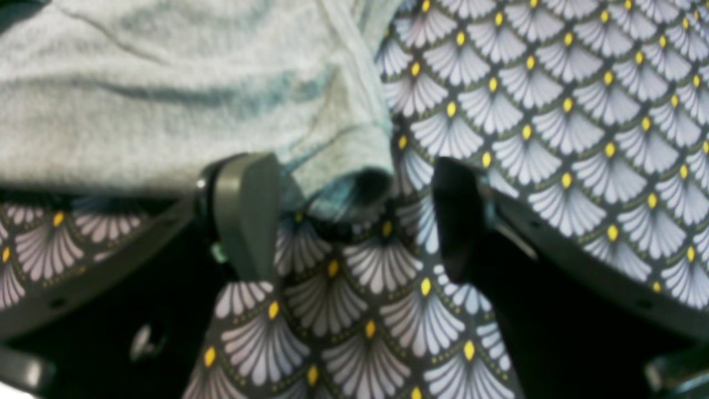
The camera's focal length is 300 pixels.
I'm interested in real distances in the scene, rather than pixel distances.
Operator: How long would a straight line from the point at <612, 146> to the point at <635, 178> be?
Robot: approx. 18 millimetres
Operator: Need the closer of the point at <284, 270> and the point at <612, 146> to the camera.
Robot: the point at <284, 270>
Operator: What's the camera's distance to the point at <706, 234>?
Robot: approx. 136 millimetres
Operator: does the point at <678, 21> sit closer to the lens than the point at <635, 178> does
(yes/no)
Robot: no
Operator: What distance is the point at <260, 17> from the camera at?
Robot: approx. 138 millimetres
